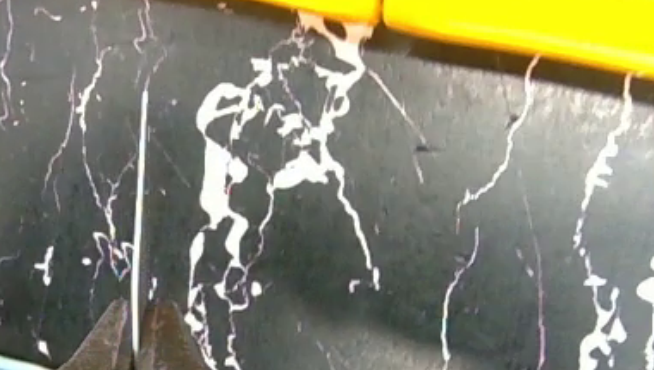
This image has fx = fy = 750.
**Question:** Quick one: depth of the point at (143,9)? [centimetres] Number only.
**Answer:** 28.0

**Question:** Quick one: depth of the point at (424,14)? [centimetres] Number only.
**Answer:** 21.9

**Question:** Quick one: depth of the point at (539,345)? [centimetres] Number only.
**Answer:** 24.5

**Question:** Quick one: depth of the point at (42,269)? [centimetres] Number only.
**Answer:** 29.1

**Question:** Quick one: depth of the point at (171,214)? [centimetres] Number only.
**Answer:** 27.7

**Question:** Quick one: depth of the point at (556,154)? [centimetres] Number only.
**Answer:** 24.4

